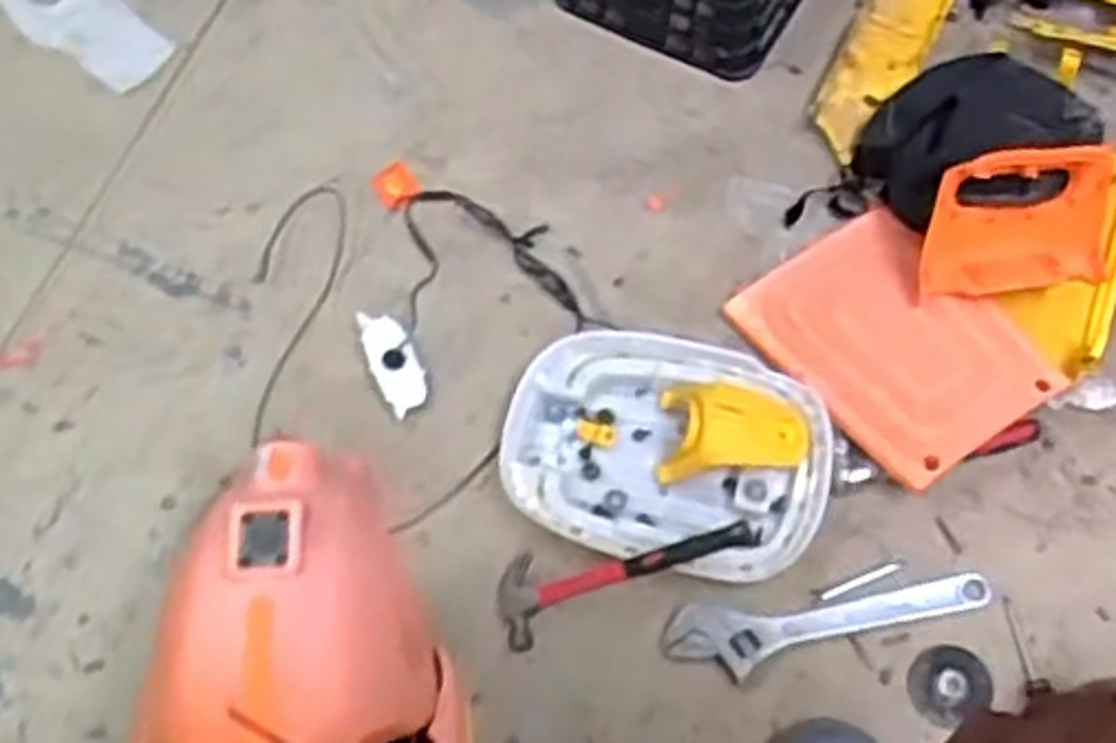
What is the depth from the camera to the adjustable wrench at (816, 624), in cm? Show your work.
Opposite edges: (662, 645), (988, 606)
Physical size across the line of sight ≈ 34.7 cm
Size in pixels = √((988 − 662)² + (645 − 606)²) = 328 px
Focal length ≈ 1250 px
Distance from the camera = focal length × physical size / size in pixels = 1250 × 34.7 / 328 = 132.2 cm
